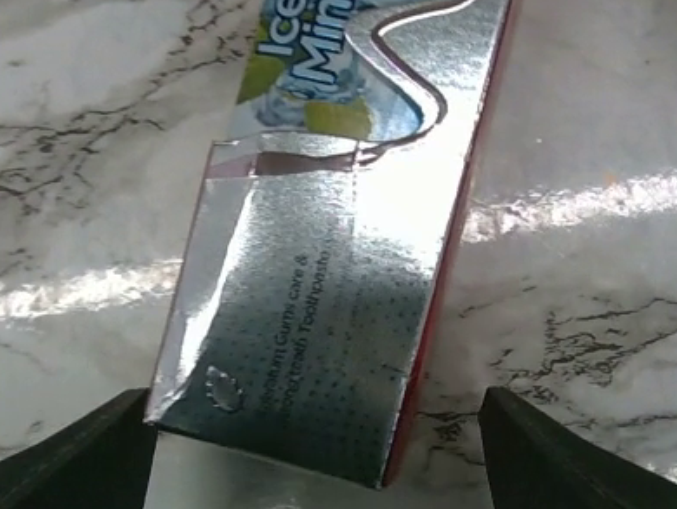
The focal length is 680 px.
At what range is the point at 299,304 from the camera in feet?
0.39

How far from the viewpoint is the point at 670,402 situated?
0.15 meters

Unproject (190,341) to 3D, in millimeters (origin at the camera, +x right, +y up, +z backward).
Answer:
(-26, -16, -121)

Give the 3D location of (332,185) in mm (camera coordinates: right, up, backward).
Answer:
(-1, 12, -122)

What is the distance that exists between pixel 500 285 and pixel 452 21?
6.1 centimetres

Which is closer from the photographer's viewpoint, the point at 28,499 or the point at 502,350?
the point at 28,499

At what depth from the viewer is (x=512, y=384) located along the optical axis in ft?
0.51

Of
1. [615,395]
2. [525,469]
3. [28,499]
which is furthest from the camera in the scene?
[615,395]

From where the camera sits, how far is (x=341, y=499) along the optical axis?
6.24 inches

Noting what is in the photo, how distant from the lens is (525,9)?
0.16 m

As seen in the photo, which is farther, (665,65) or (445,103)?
(665,65)

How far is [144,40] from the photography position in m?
0.17

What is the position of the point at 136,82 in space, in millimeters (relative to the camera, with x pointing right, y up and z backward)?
(-50, 42, -174)

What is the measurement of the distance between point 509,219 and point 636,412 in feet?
0.17

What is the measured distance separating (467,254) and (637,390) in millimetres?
49

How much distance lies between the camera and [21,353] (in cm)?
17.2

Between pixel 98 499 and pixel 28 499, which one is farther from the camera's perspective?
pixel 98 499

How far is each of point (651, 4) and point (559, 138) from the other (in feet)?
0.12

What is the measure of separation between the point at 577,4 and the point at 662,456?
10.5 cm

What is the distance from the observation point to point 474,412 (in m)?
0.16

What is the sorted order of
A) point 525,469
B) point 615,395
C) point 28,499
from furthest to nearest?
point 615,395 → point 525,469 → point 28,499

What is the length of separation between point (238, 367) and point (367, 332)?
2.3cm

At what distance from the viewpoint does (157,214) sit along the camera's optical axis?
0.17 meters
